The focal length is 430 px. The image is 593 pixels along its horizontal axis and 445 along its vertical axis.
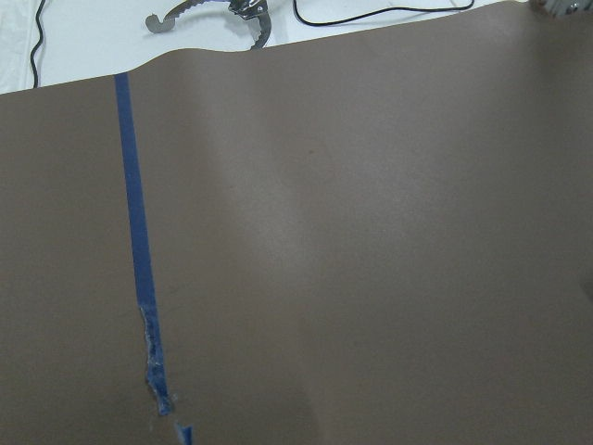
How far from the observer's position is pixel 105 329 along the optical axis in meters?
0.234

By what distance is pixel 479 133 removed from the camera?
1.019 ft

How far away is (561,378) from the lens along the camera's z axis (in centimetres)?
22.4

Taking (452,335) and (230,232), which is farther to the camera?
(230,232)

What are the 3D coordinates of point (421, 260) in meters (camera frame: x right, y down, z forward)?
(0.074, 0.021, 0.258)

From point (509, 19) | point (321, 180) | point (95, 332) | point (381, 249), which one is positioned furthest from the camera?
point (509, 19)

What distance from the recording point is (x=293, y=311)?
9.48 inches

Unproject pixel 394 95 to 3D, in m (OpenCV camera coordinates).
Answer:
(0.074, -0.099, 0.330)

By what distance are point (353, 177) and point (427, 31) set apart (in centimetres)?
17.2

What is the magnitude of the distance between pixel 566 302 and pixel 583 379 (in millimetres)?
43

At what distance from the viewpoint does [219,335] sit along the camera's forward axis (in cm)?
23.3

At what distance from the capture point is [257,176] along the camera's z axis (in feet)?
0.945

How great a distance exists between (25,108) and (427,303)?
0.313m

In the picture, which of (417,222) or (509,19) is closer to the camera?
(417,222)

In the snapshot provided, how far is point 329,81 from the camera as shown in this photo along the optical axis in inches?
13.24

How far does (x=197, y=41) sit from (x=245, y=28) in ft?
0.200

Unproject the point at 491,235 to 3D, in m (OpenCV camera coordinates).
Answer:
(0.121, 0.007, 0.267)

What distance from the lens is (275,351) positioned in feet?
0.752

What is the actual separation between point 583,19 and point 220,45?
0.376 m

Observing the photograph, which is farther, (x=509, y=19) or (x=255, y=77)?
(x=509, y=19)

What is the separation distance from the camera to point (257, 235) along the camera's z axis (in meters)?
0.265

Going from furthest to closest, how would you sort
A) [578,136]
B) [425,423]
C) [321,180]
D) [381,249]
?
[578,136]
[321,180]
[381,249]
[425,423]

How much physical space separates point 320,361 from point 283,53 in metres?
0.247
